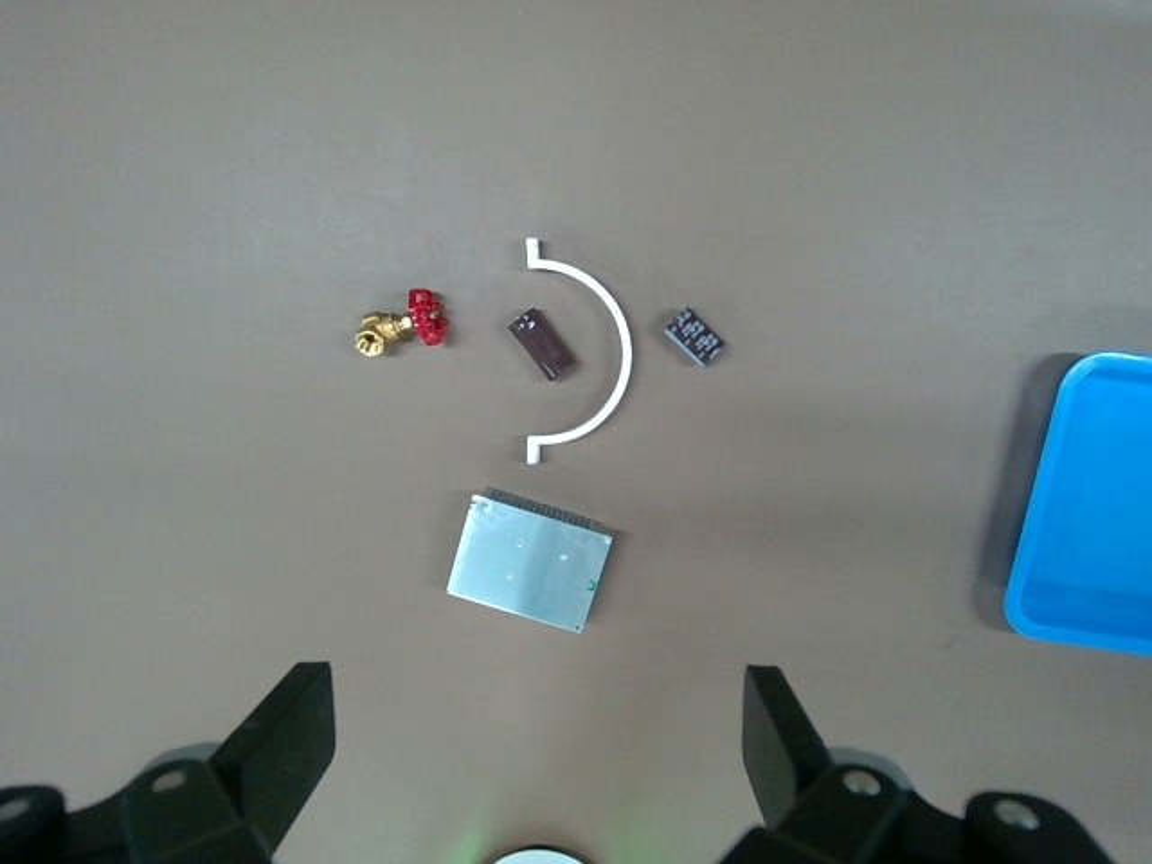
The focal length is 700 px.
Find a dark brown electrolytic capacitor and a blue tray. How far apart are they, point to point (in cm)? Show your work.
Dark brown electrolytic capacitor: pixel (542, 344), depth: about 61.7 cm
Blue tray: pixel (1084, 513), depth: about 63.1 cm
Gap across the image: about 51.6 cm
Depth gap = 63.1 - 61.7 = 1.4 cm
Distance = sqrt(gap across the image^2 + depth gap^2) = sqrt(51.6^2 + 1.4^2) = 51.6 cm
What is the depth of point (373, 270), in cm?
62.9
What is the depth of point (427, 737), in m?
0.706
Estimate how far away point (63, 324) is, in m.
0.649
